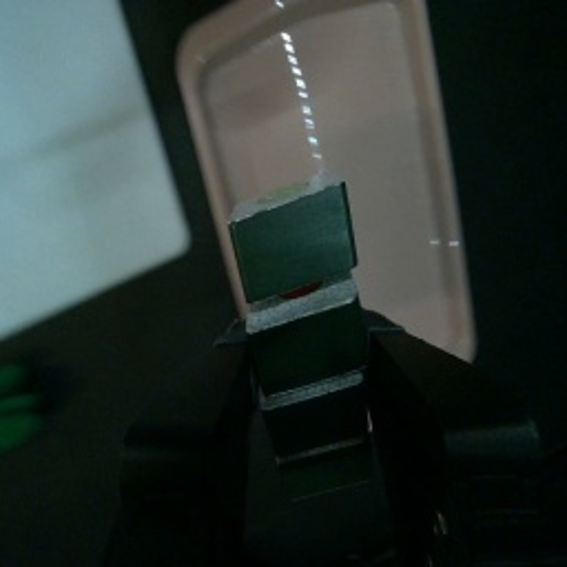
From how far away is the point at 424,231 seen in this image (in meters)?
0.242

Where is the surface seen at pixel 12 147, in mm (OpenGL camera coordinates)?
(-156, 58, -195)

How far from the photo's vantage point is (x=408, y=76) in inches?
8.68

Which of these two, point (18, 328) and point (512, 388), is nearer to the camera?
point (18, 328)

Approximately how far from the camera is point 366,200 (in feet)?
0.759

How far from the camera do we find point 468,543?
2.55 inches

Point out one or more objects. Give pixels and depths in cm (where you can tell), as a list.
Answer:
- pink tray (366,133): 22.4 cm
- sushi roll (297,240)

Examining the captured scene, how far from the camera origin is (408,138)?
0.228 metres

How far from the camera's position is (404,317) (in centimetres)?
25.3

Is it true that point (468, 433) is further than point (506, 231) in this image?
No

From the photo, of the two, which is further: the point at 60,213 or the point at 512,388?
the point at 512,388

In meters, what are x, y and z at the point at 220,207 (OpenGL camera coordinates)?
(-0.041, 0.036, -0.218)

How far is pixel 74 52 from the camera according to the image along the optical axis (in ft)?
0.629

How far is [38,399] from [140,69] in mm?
170

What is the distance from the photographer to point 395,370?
9.7 cm

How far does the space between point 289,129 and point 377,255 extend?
0.288 feet

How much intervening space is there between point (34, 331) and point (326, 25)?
0.231 metres

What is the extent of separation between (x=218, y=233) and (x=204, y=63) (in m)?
0.076
